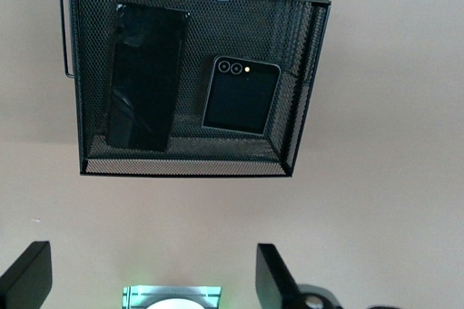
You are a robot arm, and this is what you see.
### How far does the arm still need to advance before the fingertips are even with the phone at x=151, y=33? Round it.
approximately 20 cm

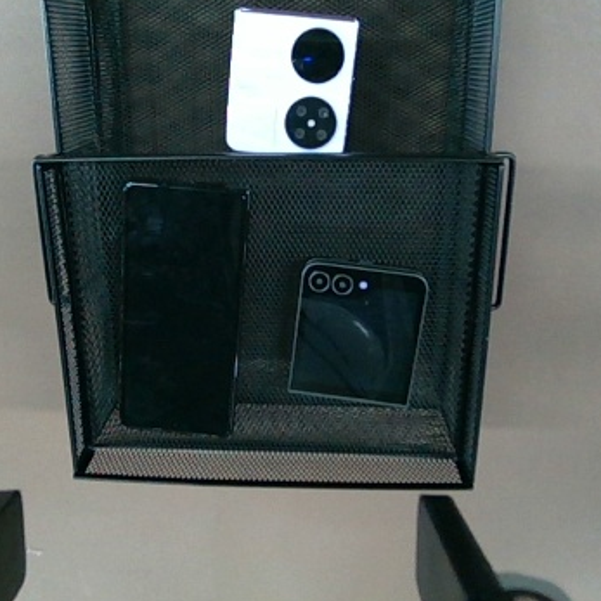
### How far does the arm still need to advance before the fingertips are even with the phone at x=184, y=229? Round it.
approximately 22 cm

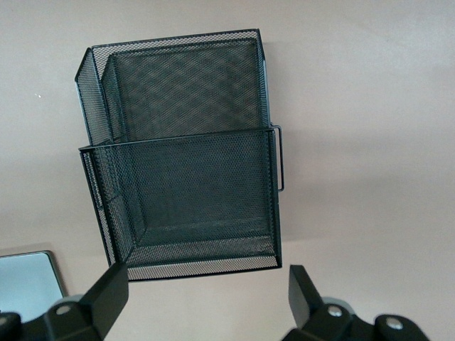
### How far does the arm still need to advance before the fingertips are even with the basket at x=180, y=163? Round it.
approximately 35 cm

